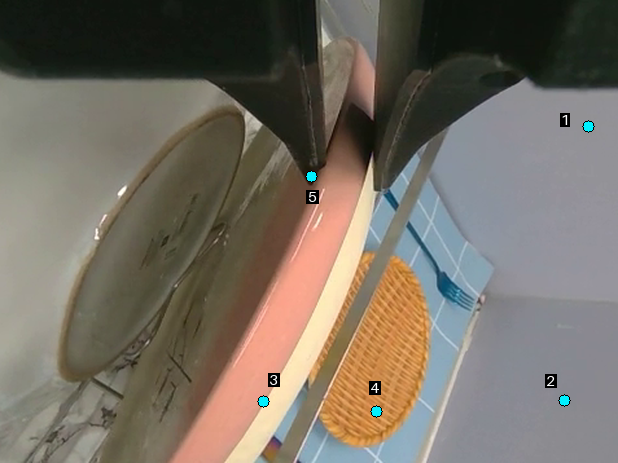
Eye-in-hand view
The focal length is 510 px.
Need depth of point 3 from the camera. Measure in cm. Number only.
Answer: 12.6
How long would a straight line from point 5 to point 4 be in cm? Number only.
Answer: 39.8
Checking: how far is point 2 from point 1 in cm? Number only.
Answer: 30.1
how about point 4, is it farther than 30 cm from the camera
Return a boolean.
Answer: true
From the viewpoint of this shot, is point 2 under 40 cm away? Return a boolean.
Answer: false
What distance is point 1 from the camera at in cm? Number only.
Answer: 44.8
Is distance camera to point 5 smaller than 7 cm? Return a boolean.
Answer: false
